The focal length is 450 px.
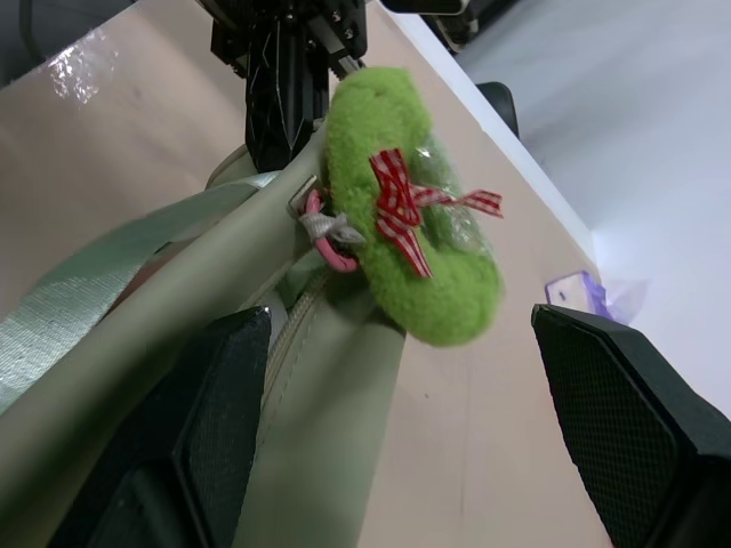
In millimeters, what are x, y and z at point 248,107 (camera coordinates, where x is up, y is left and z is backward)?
(63, 43, -171)

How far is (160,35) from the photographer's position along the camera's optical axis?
1.043 ft

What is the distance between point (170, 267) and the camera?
87 millimetres

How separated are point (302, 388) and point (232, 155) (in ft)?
0.392

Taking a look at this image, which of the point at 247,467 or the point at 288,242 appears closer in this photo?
the point at 247,467

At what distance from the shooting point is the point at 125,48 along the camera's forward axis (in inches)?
11.50

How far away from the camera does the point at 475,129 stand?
71.9 cm

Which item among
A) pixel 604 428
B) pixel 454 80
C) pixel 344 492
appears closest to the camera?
pixel 604 428

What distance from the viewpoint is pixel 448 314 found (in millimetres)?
112

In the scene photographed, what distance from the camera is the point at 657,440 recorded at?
0.204 ft

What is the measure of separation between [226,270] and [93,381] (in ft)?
0.101

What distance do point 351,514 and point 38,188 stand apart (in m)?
0.224

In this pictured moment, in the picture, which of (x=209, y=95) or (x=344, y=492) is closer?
(x=344, y=492)

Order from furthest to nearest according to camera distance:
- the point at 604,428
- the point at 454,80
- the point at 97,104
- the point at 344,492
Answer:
the point at 454,80 > the point at 97,104 > the point at 344,492 > the point at 604,428

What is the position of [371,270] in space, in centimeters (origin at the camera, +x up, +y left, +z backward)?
(0.1, -0.3, -11.0)

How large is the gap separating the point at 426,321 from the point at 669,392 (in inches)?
2.19

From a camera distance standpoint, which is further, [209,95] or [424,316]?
[209,95]

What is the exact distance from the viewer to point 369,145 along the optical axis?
0.369ft

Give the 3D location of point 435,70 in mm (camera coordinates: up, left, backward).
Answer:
(313, -114, -693)

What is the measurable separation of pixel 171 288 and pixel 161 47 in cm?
30.1

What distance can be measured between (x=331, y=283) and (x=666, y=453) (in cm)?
8.0

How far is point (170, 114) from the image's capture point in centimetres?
30.1

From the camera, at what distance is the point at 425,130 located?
0.126 m
